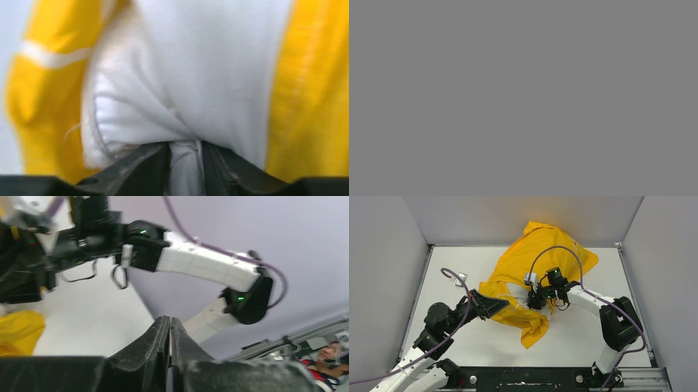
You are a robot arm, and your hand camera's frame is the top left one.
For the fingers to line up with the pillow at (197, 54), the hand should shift 0.6 cm right.
